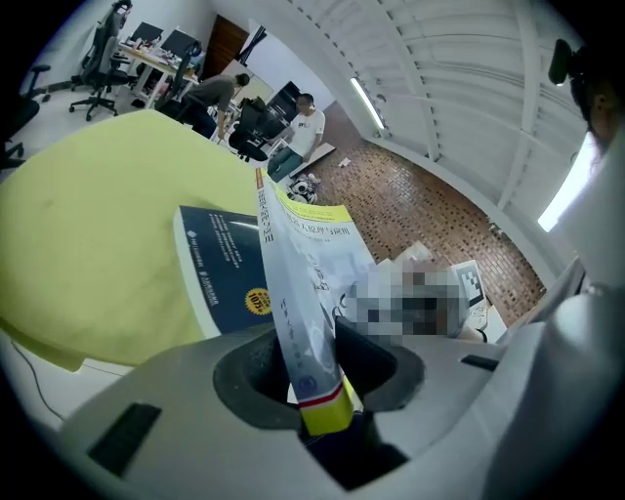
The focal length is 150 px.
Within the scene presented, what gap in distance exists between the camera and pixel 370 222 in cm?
279.1

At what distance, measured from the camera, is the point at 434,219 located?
201.3 cm

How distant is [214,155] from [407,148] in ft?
13.11

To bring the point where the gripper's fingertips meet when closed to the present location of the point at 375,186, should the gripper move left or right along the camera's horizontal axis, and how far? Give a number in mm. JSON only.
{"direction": "right", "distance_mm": 1333}

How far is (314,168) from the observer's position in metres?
4.78

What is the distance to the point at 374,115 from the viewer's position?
234.9 cm

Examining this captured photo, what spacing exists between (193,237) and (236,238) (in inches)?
2.41

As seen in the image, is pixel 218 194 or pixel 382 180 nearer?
pixel 218 194

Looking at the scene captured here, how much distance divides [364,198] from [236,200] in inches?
125.52

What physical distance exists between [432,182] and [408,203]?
2.115 feet

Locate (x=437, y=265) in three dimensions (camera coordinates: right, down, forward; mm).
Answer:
(1803, 238, 1794)

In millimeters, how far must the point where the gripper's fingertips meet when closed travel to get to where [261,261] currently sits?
134

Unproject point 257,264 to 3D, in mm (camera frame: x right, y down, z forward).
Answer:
(-80, 21, 196)

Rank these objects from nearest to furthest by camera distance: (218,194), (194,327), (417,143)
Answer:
(194,327) < (218,194) < (417,143)

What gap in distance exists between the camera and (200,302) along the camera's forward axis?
115 millimetres

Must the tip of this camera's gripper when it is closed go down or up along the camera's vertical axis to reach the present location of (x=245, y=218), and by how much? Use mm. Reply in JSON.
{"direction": "up", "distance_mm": 107}

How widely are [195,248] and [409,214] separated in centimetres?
289.4

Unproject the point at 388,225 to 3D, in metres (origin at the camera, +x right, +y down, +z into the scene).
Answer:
(1.343, -0.437, 2.529)

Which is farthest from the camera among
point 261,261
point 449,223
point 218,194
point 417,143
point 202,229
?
point 417,143

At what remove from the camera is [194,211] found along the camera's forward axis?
159mm

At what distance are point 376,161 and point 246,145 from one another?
9.783 feet

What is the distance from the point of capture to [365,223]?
285.1 cm

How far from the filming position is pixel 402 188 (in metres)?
2.55

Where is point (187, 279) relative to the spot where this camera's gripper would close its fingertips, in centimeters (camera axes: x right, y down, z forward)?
(-13.8, -2.2, 1.1)

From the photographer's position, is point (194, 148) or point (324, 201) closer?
point (194, 148)

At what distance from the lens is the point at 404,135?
263.4 cm

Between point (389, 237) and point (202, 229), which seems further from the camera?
point (389, 237)
